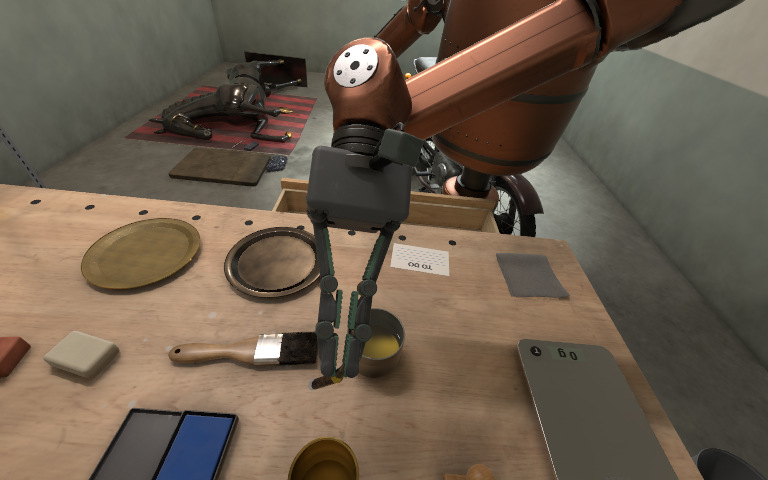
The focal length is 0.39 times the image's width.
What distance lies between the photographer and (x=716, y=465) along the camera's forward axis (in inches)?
42.99

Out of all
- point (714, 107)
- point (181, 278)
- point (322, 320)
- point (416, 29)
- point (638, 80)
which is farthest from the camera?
point (638, 80)

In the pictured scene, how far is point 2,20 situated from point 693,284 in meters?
4.558

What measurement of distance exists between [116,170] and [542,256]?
288.9 cm

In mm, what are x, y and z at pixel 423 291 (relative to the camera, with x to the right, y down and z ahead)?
(79, 103, 641)

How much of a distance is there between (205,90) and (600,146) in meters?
4.223

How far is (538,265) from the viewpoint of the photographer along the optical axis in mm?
721

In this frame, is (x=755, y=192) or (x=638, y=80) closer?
(x=755, y=192)

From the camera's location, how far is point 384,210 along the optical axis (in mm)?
289

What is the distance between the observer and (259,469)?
0.401m

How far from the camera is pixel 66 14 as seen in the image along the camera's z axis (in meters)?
2.307

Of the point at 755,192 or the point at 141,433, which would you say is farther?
the point at 755,192

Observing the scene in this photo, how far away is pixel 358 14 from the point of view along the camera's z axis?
4.124 m

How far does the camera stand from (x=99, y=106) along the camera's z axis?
2645 millimetres

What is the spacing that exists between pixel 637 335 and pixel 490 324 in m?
1.625

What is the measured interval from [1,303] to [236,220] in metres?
0.394

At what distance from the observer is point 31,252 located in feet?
2.030

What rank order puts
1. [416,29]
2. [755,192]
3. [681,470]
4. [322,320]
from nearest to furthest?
1. [322,320]
2. [681,470]
3. [416,29]
4. [755,192]

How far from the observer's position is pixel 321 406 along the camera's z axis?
0.463 m

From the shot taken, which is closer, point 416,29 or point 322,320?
point 322,320

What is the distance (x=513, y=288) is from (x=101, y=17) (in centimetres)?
372.2

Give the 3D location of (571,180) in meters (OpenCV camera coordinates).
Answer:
(1.710, -0.543, 2.910)

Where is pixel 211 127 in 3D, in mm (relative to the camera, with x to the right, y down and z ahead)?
(-1620, -1057, 2997)
